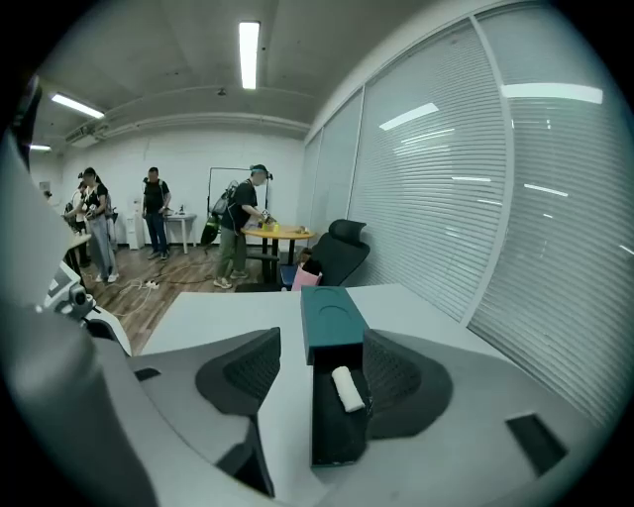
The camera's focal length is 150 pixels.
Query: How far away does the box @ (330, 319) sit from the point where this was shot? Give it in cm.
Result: 35.6
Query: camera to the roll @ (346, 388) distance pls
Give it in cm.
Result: 21.7
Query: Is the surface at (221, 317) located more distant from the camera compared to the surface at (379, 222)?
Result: no
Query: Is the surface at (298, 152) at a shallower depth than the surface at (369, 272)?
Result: no
